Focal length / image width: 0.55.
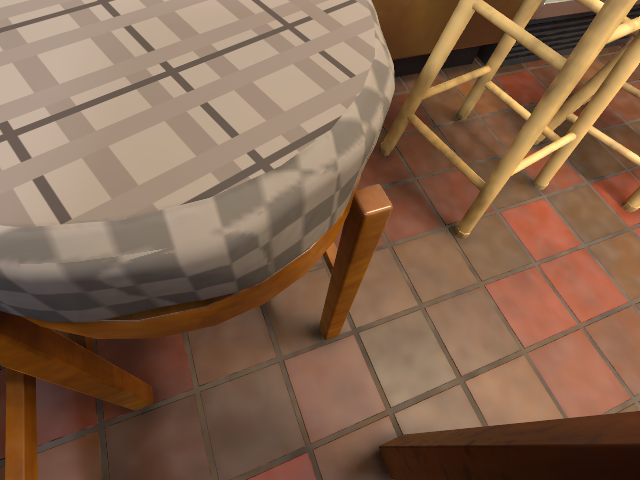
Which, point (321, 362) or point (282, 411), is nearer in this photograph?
point (282, 411)

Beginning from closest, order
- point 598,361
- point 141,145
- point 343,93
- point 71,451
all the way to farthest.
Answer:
point 141,145 → point 343,93 → point 71,451 → point 598,361

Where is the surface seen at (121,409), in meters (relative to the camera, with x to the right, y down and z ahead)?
(-0.330, 0.282, 0.597)

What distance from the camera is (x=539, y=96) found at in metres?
1.13

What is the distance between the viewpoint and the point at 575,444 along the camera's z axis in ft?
0.66

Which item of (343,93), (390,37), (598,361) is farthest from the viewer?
(390,37)

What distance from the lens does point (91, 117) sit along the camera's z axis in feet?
0.65

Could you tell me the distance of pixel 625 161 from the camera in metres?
1.02

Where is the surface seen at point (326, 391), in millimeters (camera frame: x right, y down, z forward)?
(12, 270, 641)

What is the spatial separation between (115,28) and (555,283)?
89.5 cm

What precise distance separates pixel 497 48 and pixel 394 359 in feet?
2.42

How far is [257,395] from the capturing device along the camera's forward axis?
0.63 meters

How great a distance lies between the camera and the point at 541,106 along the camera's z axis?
1.889ft

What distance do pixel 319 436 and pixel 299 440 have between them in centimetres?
3.4

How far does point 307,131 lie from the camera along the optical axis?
8.25 inches

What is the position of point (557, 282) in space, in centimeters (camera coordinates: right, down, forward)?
(52.8, 9.4, 79.9)

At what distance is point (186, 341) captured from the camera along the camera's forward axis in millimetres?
662

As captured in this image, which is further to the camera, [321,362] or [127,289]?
[321,362]

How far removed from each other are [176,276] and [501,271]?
77.6 cm

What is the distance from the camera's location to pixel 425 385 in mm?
663

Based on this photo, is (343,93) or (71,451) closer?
(343,93)

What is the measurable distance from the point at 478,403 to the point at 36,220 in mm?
715

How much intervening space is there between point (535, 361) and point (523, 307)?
11.1cm
